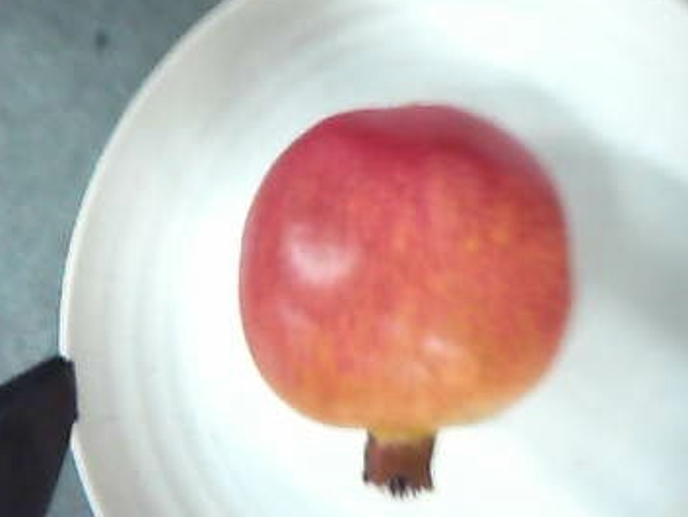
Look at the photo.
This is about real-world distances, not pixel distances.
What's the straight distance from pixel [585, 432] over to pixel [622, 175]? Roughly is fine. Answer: 7 cm
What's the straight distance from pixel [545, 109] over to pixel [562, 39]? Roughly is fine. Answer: 2 cm
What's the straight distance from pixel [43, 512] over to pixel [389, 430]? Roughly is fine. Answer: 11 cm
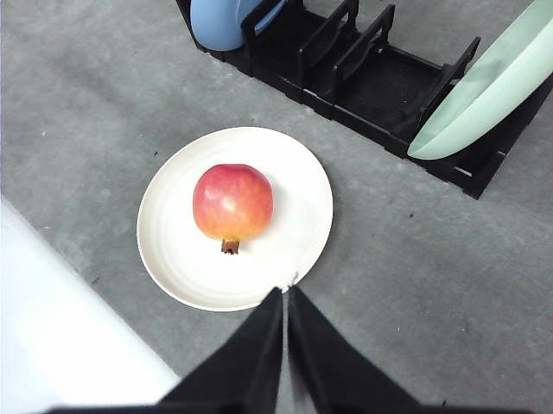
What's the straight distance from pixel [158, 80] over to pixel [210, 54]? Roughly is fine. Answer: 8 cm
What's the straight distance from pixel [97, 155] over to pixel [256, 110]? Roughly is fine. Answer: 20 cm
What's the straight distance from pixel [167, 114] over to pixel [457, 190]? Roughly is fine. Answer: 35 cm
